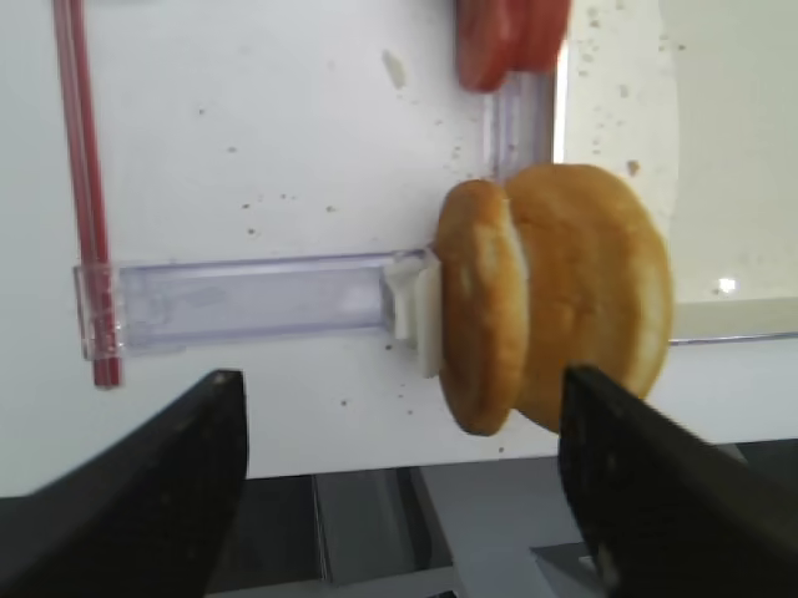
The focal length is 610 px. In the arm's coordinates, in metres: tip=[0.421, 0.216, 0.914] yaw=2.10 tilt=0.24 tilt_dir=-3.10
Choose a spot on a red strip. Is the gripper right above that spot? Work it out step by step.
Red strip: pixel (90, 206)
Spot straight below the gripper: (361, 283)
Offset right in the image ≈ -0.106 m
Offset up in the image ≈ 0.034 m
Image right, in the arm's axes = (cos(yaw), sin(yaw)) = (cos(2.10), sin(2.10)) = (-0.505, 0.863)
Image up, in the arm's axes = (-sin(yaw), cos(yaw)) = (-0.863, -0.505)
Move = offset right × image right + offset up × image up = -0.106 × (-0.505, 0.863) + 0.034 × (-0.863, -0.505) = (0.024, -0.109) m
Target = tip + move = (0.421, 0.216) + (0.024, -0.109) = (0.445, 0.107) m
Distance to move = √(0.024² + (-0.109)²) = 0.112 m
Lined up (within 0.02 m)? 0.112 ≥ 0.02, so no
